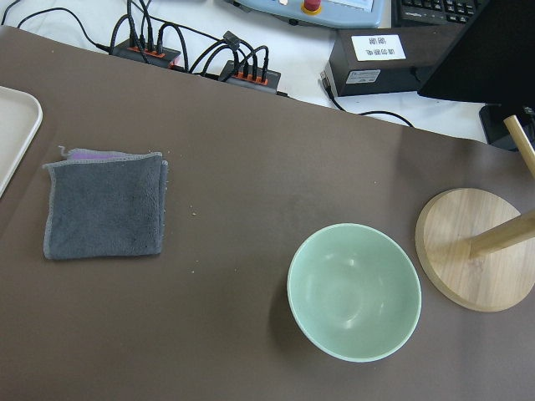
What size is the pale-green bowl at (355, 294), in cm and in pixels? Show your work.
Real span ≈ 13.3 cm
Edges: (354, 224), (354, 361)
Span in the image = 361 − 224 = 137 px
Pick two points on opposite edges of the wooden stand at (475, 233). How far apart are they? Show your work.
Real span ≈ 14.7 cm
Edges: (475, 189), (475, 309)
Span in the image = 309 − 189 = 120 px
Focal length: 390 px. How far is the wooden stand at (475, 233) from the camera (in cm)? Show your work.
Depth = focal length × real span ÷ span in the image = 390 × 14.7 ÷ 120 = 47.8 cm
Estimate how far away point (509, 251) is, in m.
0.458
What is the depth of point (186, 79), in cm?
51.9
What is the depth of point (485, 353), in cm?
42.5
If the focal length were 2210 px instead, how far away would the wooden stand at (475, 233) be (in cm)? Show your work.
Depth = focal length × real span ÷ span in the image = 2210 × 14.7 ÷ 120 = 270.7 cm
